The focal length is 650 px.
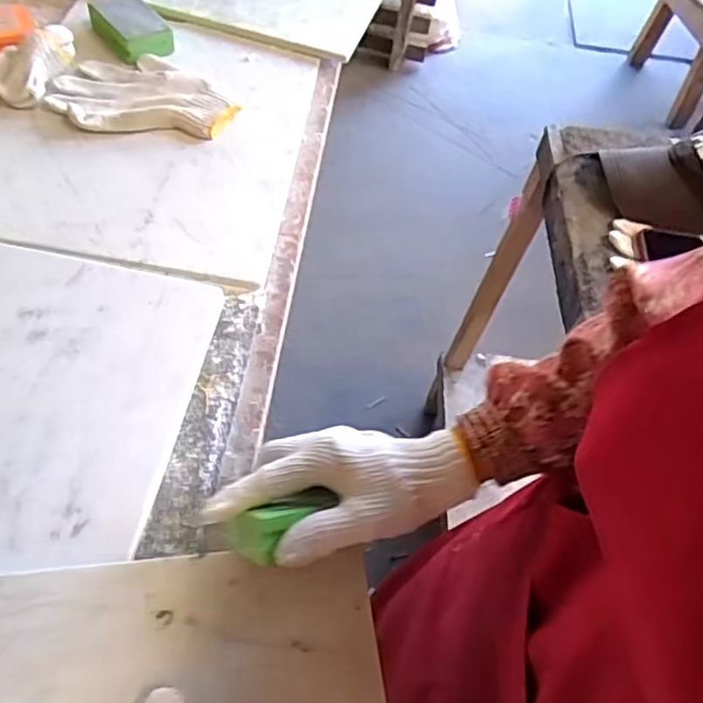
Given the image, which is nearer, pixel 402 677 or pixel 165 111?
pixel 402 677

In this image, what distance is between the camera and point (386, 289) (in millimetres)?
1726

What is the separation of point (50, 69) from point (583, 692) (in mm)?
713

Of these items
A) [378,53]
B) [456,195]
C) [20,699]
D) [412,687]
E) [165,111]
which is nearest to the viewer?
[20,699]

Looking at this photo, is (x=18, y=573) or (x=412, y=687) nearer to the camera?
(x=18, y=573)

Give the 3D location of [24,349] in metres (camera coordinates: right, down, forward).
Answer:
(-0.253, -0.001, 0.493)

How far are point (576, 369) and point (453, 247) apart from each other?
154.7 centimetres

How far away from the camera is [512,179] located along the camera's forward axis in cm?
213.8

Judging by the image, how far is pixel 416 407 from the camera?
4.974ft

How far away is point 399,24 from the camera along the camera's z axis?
2.234 meters

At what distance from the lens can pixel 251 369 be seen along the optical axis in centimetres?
52.6

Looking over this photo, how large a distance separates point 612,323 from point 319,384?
1.086 meters

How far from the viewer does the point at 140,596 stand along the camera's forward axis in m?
0.393

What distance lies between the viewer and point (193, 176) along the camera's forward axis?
626 millimetres

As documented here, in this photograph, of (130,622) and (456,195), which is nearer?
(130,622)

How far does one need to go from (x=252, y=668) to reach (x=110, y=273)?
0.334 meters

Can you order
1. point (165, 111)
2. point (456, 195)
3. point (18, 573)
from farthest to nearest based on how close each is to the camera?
1. point (456, 195)
2. point (165, 111)
3. point (18, 573)

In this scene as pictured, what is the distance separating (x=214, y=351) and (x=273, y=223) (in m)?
0.156

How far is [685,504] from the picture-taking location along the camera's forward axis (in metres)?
0.223

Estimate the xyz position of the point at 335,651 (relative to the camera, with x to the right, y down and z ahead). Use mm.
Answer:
(-10, 179, 391)

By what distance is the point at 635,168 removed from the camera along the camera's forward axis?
2.535 ft

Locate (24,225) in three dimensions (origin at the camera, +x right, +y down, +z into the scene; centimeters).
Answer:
(-28.7, -11.1, 55.6)

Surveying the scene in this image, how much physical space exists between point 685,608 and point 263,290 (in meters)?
0.419
